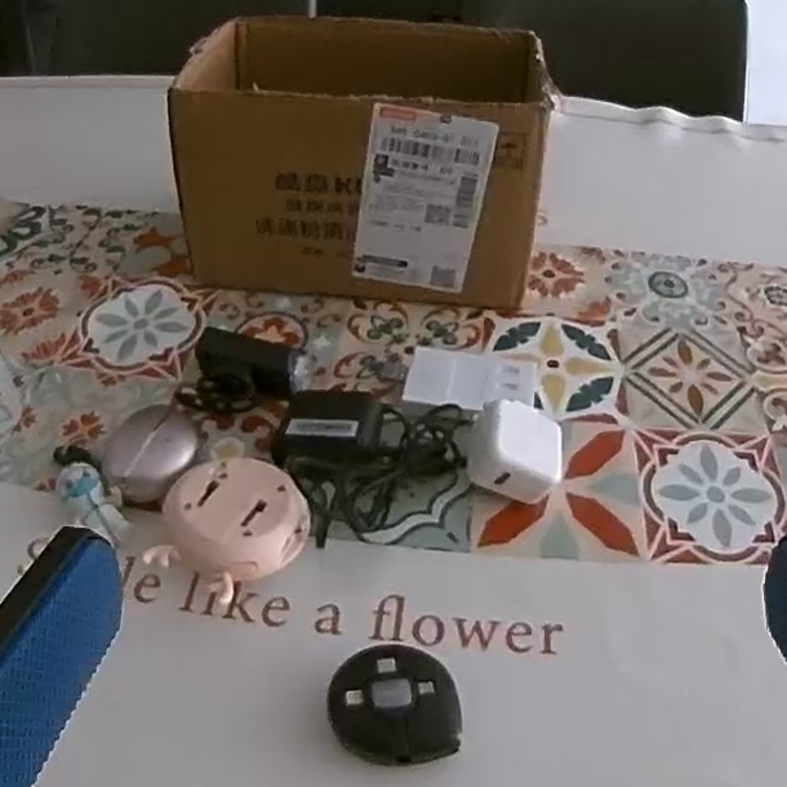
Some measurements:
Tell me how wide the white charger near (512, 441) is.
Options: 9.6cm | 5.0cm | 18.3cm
5.0cm
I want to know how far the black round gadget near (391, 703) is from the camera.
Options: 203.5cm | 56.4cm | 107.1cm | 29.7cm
29.7cm
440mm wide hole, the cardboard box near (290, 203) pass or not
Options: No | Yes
Yes
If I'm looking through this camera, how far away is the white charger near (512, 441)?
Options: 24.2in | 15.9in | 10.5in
15.9in
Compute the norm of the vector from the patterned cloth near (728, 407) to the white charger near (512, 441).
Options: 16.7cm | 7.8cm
16.7cm
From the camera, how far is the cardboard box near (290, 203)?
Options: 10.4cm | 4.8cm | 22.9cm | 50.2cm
50.2cm
